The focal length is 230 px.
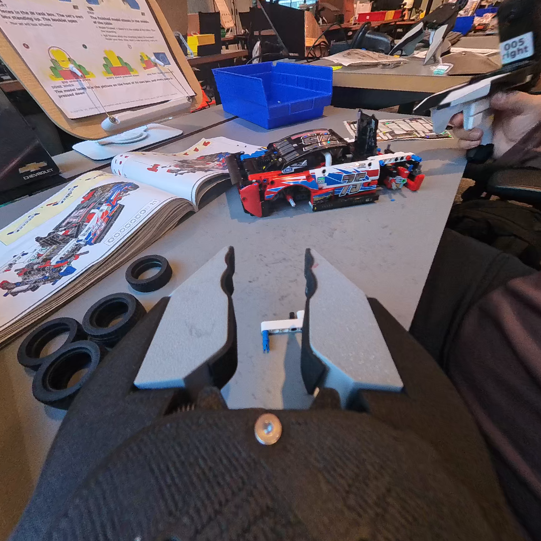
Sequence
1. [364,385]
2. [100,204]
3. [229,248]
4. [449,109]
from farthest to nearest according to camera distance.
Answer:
[449,109] > [100,204] > [229,248] > [364,385]

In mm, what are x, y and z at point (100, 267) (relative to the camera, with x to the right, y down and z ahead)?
(-181, -3, 242)

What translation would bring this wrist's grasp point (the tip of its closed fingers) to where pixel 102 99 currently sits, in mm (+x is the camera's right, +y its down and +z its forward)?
(-303, -294, 258)

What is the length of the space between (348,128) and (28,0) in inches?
23.63

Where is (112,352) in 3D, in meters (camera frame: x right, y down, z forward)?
(-0.049, 0.025, 0.071)

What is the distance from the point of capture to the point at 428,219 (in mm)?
295

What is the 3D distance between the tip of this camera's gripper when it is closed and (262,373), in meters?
0.095

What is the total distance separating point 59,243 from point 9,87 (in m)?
1.598

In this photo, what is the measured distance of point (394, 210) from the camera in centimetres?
31.2

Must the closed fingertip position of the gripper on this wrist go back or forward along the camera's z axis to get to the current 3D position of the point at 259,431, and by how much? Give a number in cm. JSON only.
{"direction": "back", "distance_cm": 10.1}

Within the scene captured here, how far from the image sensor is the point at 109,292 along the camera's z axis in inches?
9.20

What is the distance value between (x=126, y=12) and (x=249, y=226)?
536 millimetres

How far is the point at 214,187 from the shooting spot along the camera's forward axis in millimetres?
379

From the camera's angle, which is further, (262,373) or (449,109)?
(449,109)

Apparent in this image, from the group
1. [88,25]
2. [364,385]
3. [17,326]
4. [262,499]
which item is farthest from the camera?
[88,25]

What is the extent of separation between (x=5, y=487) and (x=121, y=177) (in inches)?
13.99

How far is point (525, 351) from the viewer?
0.616ft

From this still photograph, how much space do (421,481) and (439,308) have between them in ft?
1.072

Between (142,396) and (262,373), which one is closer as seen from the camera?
(142,396)

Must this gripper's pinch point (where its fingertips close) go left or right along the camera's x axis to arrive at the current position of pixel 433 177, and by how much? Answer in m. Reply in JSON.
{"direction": "right", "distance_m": 0.266}

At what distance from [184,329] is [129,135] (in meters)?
0.688

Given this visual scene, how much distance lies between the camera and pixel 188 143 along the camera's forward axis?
0.538 metres

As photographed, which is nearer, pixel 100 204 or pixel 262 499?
pixel 262 499

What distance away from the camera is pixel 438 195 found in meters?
0.331

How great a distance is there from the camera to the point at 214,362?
0.222 ft

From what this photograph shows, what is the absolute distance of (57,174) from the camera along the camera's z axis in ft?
1.455

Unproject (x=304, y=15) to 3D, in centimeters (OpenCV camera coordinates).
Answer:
(14.3, -106.0, 94.5)
